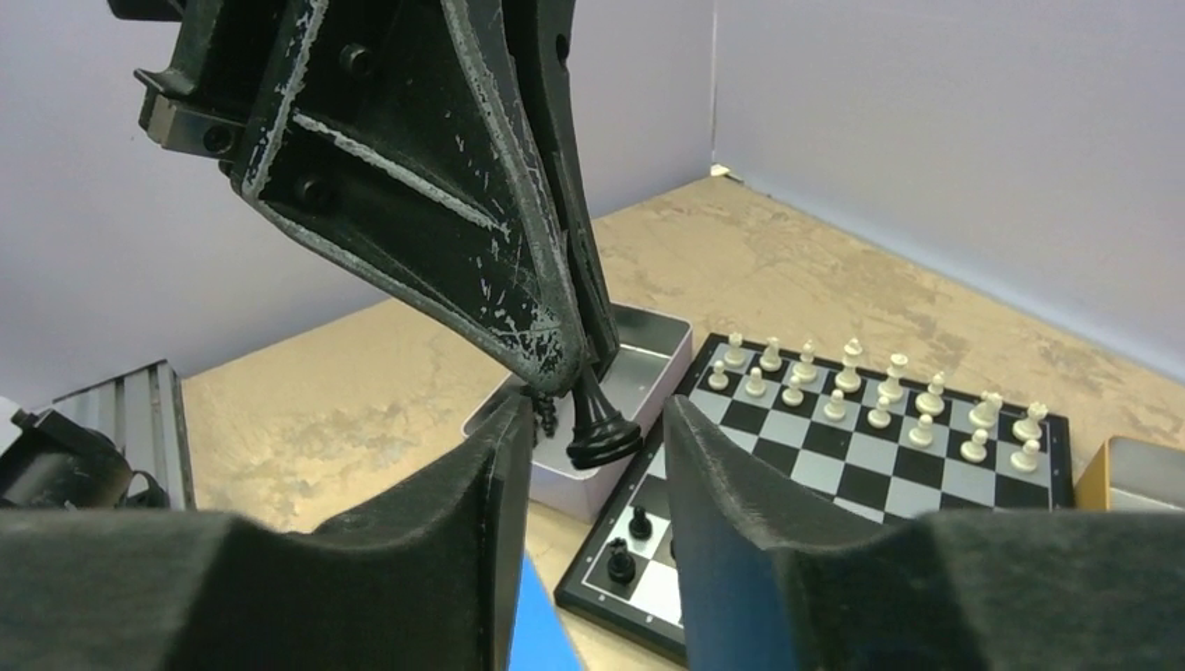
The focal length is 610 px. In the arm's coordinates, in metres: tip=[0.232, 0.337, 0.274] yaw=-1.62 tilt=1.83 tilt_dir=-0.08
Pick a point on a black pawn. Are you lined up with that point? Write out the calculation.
Black pawn: at (623, 566)
Going straight down, the gripper lands at: (597, 407)
Gap right in the picture ≈ -0.009 m (measured in the arm's xy plane; from this camera angle, the point appears right of the landing spot)
Gap up in the picture ≈ 0.113 m (measured in the arm's xy plane; from this camera angle, the point appears below the landing spot)
Picture right, in the arm's axes = (cos(yaw), sin(yaw)) = (cos(-1.62), sin(-1.62)) = (-0.049, -0.999)
Picture up, in the arm's axes = (-sin(yaw), cos(yaw)) = (0.999, -0.049)
Move = gap right × picture right + gap up × picture up = -0.009 × (-0.049, -0.999) + 0.113 × (0.999, -0.049) = (0.113, 0.003) m
Goal = tip + move = (0.232, 0.337) + (0.113, 0.003) = (0.345, 0.340) m
Distance to move = √(0.113² + 0.003²) = 0.113 m
Lined up (within 0.02 m)? 0.113 ≥ 0.02, so no
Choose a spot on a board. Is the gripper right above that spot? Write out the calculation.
Board: at (890, 481)
Going straight down, the gripper lands at: (597, 407)
Gap right in the picture ≈ 0.177 m
Gap up in the picture ≈ 0.168 m (measured in the arm's xy plane; from this camera angle, the point appears below the landing spot)
Picture right, in the arm's axes = (cos(yaw), sin(yaw)) = (cos(-1.62), sin(-1.62)) = (-0.049, -0.999)
Picture up, in the arm's axes = (-sin(yaw), cos(yaw)) = (0.999, -0.049)
Move = gap right × picture right + gap up × picture up = 0.177 × (-0.049, -0.999) + 0.168 × (0.999, -0.049) = (0.159, -0.185) m
Goal = tip + move = (0.232, 0.337) + (0.159, -0.185) = (0.391, 0.152) m
Distance to move = √(0.159² + (-0.185)²) = 0.244 m
Lined up (within 0.02 m)? 0.244 ≥ 0.02, so no
